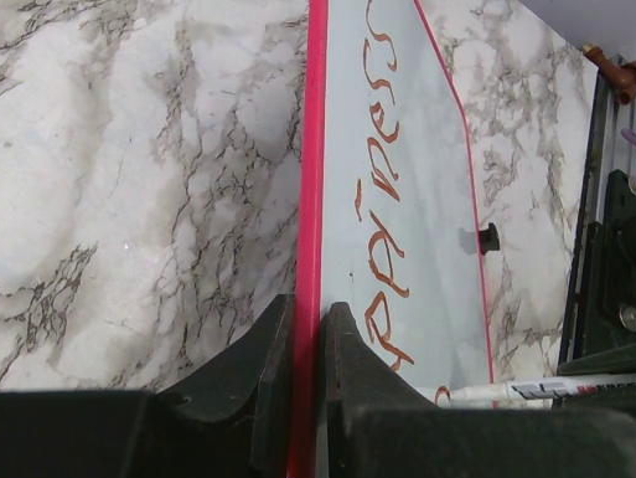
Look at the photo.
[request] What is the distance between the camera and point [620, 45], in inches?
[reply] approx. 26 inches
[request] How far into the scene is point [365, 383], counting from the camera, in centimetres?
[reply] approx. 8 centimetres
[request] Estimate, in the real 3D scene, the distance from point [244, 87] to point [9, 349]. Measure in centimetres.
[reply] approx. 25 centimetres
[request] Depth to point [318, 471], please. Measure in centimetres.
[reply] approx. 11 centimetres
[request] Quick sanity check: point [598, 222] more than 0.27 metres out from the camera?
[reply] yes
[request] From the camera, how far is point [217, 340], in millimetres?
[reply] approx. 311 millimetres
